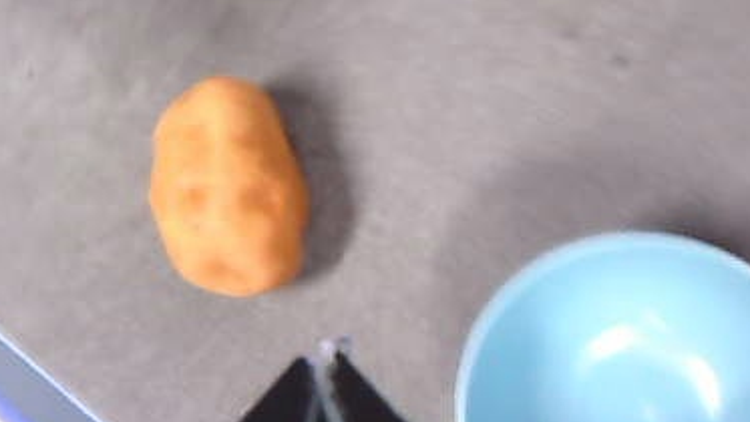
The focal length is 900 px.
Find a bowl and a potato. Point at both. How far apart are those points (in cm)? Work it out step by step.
Bowl: at (656, 400), depth ~ 34.5 cm
Potato: at (230, 187), depth ~ 36.1 cm
Offset in the image plane ~ 18.2 cm
Depth offset = 36.1 - 34.5 = 1.6 cm
Distance = sqrt(offset in the image plane**2 + depth offset**2) = sqrt(18.2**2 + 1.6**2) = 18.3 cm
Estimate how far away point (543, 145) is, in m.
0.379
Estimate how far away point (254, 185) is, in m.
0.362
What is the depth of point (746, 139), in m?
0.355
